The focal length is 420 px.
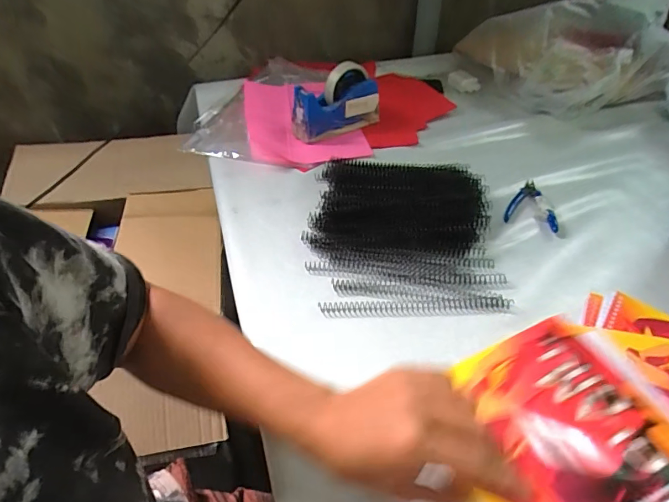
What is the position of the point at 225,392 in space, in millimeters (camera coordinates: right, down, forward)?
(-79, 103, 306)

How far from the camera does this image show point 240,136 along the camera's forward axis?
2.546ft

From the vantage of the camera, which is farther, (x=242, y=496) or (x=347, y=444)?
(x=242, y=496)

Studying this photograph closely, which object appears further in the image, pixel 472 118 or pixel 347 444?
pixel 472 118

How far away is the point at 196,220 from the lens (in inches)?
30.50

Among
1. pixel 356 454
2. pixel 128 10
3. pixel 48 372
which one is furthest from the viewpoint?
pixel 128 10

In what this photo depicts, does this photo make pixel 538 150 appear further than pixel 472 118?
No

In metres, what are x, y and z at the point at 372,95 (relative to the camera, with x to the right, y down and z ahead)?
(0.070, -0.283, 0.765)

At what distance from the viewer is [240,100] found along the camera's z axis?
0.845 metres

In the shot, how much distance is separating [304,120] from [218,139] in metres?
0.166

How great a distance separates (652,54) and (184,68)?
0.951 m

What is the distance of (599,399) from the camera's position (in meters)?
0.328

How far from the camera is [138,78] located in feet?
3.214

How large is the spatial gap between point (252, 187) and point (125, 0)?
568mm

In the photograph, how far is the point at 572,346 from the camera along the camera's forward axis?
0.362 m

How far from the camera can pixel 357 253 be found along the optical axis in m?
0.539

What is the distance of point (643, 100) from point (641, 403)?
749mm

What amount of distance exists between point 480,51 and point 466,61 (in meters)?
0.036

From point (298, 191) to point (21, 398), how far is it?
47.6cm

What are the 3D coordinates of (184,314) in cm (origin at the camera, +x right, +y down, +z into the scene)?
(-12.7, 5.4, 35.5)

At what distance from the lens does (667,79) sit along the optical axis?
0.801 metres

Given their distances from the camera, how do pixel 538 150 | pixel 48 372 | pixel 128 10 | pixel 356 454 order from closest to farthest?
pixel 48 372 < pixel 356 454 < pixel 538 150 < pixel 128 10

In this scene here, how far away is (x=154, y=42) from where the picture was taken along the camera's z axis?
953mm
